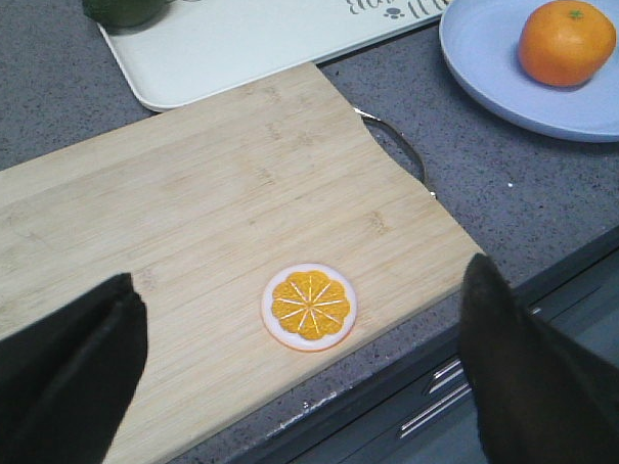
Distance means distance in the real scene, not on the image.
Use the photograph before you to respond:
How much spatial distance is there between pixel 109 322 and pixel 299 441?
259 mm

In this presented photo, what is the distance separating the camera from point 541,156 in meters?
0.399

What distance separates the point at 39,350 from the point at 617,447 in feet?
0.262

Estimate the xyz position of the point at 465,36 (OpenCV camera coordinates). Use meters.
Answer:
(0.148, -0.187, 0.470)

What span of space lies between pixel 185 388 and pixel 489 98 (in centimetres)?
31.1

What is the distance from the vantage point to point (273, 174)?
0.368m

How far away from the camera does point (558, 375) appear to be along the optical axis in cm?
7.8

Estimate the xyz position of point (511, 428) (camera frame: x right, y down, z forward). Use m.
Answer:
(0.035, 0.034, 0.089)

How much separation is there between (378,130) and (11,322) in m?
0.292

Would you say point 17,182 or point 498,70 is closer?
point 17,182

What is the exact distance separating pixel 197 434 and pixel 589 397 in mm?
239

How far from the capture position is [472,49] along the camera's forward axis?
470mm

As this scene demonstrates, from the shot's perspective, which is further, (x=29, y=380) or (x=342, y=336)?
(x=342, y=336)

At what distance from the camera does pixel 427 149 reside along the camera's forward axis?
40.2cm

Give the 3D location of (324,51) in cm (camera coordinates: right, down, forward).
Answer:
(1.4, -17.0, 46.4)

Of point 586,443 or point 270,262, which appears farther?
point 270,262

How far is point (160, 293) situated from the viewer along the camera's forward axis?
31.4 centimetres

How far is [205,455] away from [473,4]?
17.82 inches

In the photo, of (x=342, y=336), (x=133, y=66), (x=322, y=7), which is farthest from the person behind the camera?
(x=322, y=7)

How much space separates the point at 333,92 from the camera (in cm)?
41.7

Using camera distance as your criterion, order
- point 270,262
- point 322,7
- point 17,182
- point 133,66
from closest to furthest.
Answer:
point 270,262 < point 17,182 < point 133,66 < point 322,7

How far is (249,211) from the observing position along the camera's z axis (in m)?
0.350

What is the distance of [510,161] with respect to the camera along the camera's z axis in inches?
15.59
